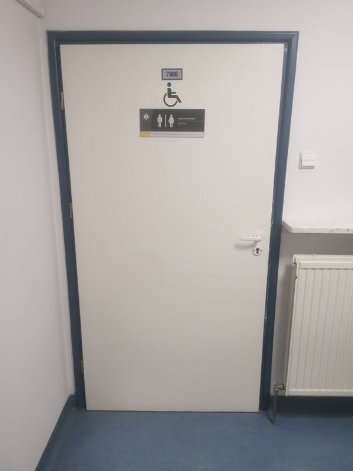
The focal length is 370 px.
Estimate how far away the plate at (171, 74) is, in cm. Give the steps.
Endpoints: (161, 74), (182, 74)
Physical size ~ 10.2 cm
Size in the image = 182 - 161 = 21 px
Distance from the camera = focal length * physical size / size in the image = 370 * 10.2 / 21 = 179.7 cm
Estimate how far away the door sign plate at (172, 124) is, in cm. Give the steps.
Endpoints: (139, 122), (204, 122)
Physical size ~ 32.1 cm
Size in the image = 204 - 139 = 65 px
Distance from the camera = focal length * physical size / size in the image = 370 * 32.1 / 65 = 182.7 cm
